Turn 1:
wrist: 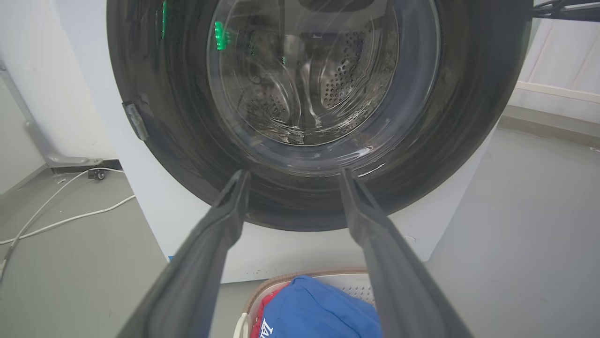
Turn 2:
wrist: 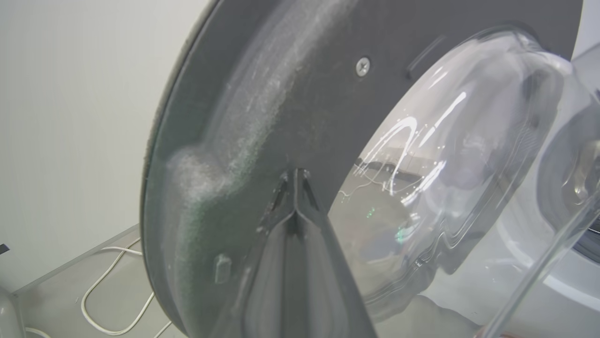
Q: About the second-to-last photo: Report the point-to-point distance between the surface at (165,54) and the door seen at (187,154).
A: That's roughly 125mm.
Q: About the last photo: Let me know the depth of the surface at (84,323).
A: 572mm, roughly.
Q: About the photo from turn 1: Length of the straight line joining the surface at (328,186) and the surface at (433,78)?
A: Somewhere around 220mm.
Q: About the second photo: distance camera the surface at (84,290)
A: Close to 655mm.
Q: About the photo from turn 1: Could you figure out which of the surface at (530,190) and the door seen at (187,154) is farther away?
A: The surface at (530,190) is further away.
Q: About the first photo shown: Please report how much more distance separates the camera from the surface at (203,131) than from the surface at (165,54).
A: Around 58mm, I think.
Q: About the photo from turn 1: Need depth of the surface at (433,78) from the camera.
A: I'd say 318mm.
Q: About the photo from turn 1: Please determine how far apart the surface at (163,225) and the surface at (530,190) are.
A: Approximately 1237mm.
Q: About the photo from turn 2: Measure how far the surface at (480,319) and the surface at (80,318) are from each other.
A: It's about 1004mm.
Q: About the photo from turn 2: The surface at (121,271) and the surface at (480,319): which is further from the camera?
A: I'd go with the surface at (121,271).
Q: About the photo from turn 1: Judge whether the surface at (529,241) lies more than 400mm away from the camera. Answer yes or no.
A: yes
